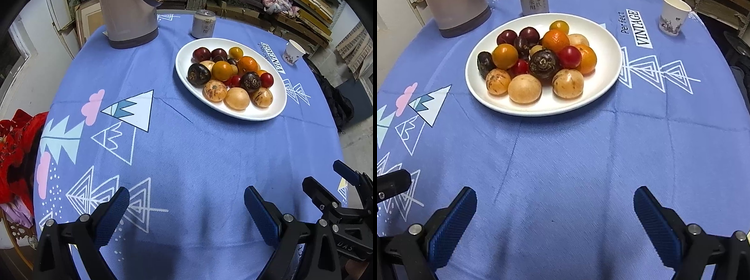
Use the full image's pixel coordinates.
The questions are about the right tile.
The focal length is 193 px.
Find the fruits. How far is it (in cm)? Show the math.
Location: (534, 63)
Opposite edges: (533, 73), (555, 54)
Span in pixels = sqrt((555 - 533)^2 + (73 - 54)^2) = 29 px
Actual span: about 3.9 cm
Distance = focal length * actual span / span in pixels = 193 * 3.9 / 29 = 26.0 cm
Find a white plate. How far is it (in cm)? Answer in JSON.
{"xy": [607, 78], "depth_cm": 26.3}
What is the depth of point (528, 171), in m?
0.234
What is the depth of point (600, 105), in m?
0.270
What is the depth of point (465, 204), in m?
0.096
